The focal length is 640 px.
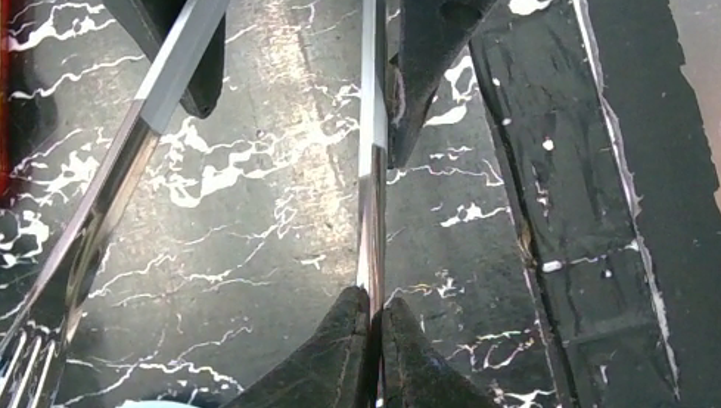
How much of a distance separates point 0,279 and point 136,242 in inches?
4.09

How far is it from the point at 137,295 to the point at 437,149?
225 mm

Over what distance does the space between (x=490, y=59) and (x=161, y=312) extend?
10.88 inches

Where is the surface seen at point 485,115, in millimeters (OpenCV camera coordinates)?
(81, -57, 411)

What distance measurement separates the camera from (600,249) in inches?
15.71

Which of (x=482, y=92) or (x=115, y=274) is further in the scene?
(x=115, y=274)

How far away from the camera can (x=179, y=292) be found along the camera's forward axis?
0.434 metres

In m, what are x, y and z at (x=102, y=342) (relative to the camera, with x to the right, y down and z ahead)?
(-0.177, 0.096, 0.441)

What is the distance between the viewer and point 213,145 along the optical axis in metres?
0.432

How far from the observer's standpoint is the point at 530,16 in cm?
40.7

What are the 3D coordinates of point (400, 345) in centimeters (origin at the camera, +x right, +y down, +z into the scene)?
(0.7, 2.4, 10.7)

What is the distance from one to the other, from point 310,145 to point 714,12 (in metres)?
0.267

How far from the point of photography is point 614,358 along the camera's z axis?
0.398 m

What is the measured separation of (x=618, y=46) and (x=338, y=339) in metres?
0.353

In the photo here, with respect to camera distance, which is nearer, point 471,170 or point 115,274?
point 471,170

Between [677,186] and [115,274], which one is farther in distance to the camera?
[115,274]

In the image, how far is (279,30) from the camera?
0.427 m

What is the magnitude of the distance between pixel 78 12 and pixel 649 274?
417 millimetres

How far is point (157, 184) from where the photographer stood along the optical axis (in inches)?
17.19

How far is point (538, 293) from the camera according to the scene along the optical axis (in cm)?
40.4

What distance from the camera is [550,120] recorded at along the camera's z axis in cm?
40.5
